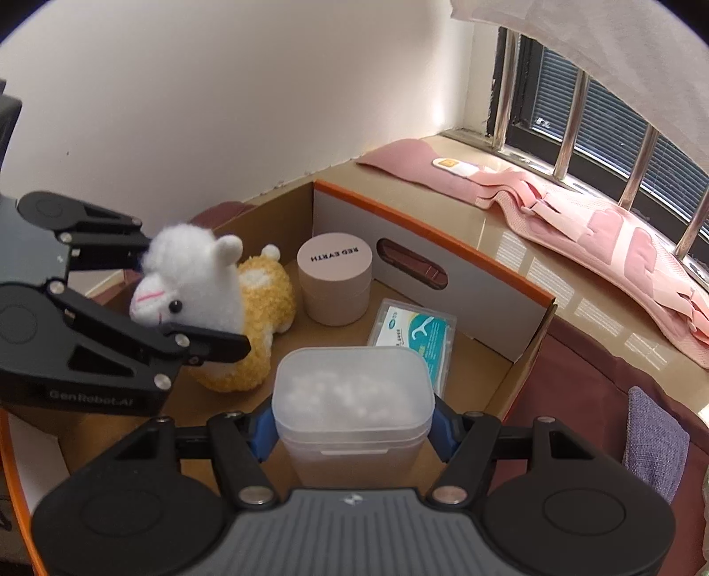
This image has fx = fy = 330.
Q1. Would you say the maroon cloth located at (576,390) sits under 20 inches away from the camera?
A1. Yep

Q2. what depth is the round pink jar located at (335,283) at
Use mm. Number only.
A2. 218

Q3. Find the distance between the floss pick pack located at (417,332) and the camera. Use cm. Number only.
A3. 21.8

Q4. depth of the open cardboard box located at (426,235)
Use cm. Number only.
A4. 22.6

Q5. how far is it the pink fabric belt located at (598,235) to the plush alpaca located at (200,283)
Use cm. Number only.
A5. 46.7

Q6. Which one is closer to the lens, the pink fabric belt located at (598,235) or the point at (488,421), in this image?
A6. point at (488,421)

